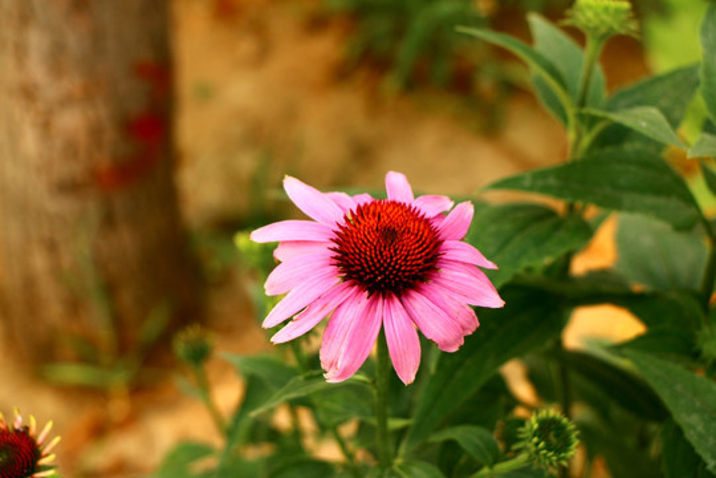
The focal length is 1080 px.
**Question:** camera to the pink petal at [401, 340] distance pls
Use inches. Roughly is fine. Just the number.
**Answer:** 14

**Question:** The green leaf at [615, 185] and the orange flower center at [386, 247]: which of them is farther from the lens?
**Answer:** green leaf

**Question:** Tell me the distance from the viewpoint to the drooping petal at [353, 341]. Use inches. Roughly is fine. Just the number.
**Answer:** 13

